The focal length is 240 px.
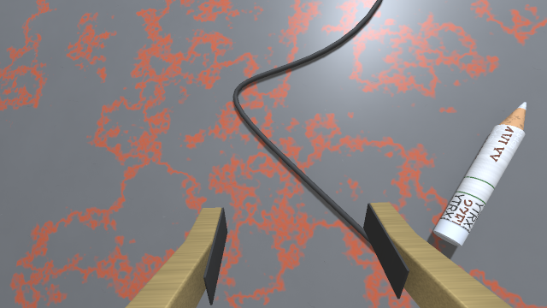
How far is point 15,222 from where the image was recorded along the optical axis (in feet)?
0.802

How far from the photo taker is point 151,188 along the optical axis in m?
0.228

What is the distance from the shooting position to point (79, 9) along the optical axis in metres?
0.287

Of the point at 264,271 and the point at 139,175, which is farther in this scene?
the point at 139,175

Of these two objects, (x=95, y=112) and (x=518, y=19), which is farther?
(x=95, y=112)

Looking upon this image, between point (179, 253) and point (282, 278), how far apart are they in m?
0.132

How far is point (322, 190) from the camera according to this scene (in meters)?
0.198

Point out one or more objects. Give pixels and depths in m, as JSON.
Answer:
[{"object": "marker", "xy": [481, 179], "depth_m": 0.169}]

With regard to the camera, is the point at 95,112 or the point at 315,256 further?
the point at 95,112

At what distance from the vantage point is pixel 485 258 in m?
0.175

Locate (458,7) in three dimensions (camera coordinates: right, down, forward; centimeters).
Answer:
(16.7, -13.1, 21.3)

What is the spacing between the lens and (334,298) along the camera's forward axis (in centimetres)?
18.5

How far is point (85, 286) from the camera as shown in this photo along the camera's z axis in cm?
22.0

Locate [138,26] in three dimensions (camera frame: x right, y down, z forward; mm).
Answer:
(-152, -145, 267)

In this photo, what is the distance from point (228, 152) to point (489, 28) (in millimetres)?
255

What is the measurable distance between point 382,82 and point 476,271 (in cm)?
16.3

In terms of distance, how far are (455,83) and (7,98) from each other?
0.475m

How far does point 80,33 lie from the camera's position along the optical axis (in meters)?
0.279
